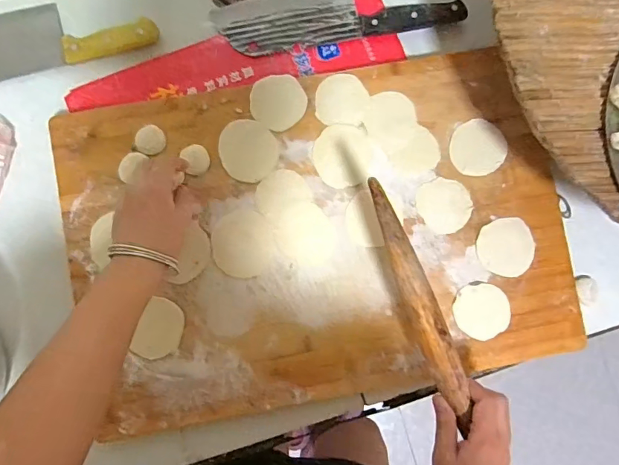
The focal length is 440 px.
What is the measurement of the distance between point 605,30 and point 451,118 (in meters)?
0.168

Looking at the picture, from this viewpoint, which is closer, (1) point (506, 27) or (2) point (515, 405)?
(1) point (506, 27)

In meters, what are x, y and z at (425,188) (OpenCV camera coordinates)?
(0.135, -0.051, 0.515)

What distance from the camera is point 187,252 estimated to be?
494 millimetres

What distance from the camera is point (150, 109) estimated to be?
0.505 metres

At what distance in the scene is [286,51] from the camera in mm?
540

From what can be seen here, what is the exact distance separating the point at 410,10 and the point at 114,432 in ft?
1.945

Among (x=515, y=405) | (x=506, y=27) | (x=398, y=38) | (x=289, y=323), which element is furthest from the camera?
(x=515, y=405)

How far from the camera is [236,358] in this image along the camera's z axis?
0.492 metres

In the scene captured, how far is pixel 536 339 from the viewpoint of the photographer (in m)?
0.511

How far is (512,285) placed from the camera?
1.687ft

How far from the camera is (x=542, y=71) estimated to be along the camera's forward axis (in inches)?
15.14

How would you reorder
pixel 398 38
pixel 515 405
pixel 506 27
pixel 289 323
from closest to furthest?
pixel 506 27 → pixel 289 323 → pixel 398 38 → pixel 515 405

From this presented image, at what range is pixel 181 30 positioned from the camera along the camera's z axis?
53.7cm

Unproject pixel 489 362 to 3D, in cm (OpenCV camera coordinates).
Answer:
(20.8, 15.0, 50.8)

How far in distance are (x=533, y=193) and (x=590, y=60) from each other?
0.169m

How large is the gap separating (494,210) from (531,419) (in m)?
0.986

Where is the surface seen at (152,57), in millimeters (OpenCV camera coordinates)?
(-191, -213, 535)

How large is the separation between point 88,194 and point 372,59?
1.233ft

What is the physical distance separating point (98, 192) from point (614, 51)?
1.757ft

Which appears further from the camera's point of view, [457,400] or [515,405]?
[515,405]

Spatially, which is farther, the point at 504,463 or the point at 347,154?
the point at 347,154

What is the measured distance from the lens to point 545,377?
122.7cm
